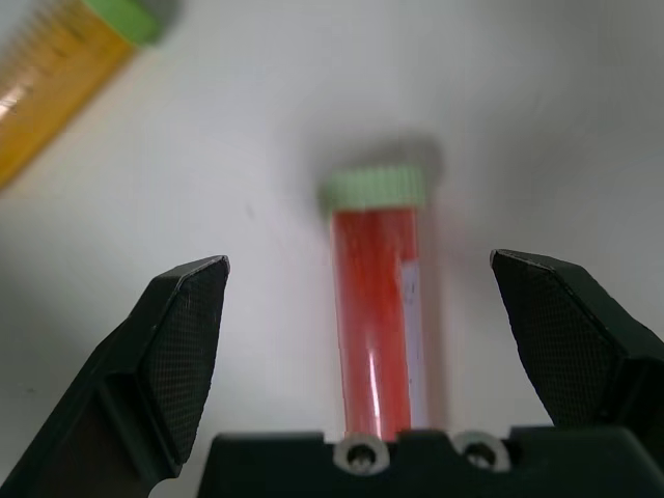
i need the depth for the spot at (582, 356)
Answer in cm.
7.0 cm
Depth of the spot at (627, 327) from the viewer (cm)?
6.5 cm
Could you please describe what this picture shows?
A robot gripper's open black fingers are positioned around a red tube with a pale green cap on a whitish surface, with part of an orange-yellow, green-capped tube at the upper left.
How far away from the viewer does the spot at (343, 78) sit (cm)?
14.2 cm
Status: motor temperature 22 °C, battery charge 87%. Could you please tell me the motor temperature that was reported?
The motor temperature was reported as 22 °C.
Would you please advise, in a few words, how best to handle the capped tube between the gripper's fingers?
Grip its sides gently, keeping it steady.
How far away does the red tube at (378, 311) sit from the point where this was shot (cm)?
12.5 cm
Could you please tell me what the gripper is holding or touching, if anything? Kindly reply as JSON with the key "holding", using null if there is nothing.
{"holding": null}
